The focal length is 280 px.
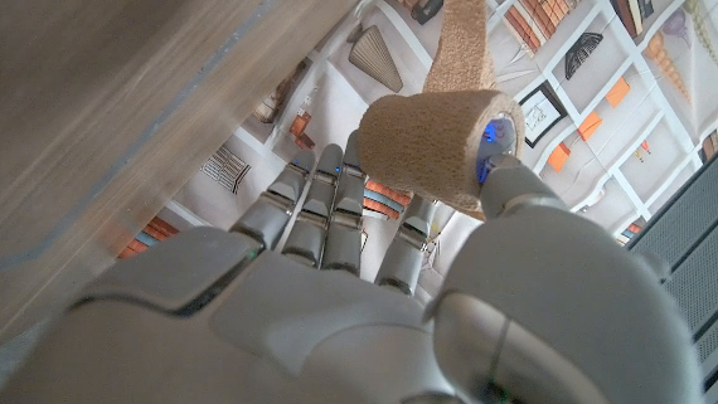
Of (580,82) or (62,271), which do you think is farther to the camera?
(580,82)

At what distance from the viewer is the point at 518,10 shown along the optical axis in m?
0.564

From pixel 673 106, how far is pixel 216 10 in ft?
3.190

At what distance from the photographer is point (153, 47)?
19.7cm

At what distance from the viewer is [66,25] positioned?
0.141 m

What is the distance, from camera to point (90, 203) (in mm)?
293

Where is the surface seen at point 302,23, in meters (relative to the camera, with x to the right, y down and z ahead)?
(-0.075, -0.223, 0.385)

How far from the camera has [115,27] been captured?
0.532 ft

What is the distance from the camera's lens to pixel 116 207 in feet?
1.160

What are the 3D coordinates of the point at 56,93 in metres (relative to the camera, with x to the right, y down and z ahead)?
(-0.169, -0.056, 0.165)

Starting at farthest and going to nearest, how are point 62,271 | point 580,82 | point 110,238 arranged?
point 580,82, point 110,238, point 62,271

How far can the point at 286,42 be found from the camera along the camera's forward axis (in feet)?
1.278

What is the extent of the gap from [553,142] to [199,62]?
70.1 cm

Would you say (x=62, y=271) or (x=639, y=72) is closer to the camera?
(x=62, y=271)

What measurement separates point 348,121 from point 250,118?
0.184 meters

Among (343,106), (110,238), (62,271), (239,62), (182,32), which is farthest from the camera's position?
(343,106)

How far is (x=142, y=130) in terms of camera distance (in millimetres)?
267

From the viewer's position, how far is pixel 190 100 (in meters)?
0.297

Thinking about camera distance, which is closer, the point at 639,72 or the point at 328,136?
the point at 328,136

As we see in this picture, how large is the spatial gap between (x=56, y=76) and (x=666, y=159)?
107.6 centimetres

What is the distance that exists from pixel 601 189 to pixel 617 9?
1.199ft

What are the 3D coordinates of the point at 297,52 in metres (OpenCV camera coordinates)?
(-0.099, -0.227, 0.467)

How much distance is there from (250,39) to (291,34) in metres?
0.102
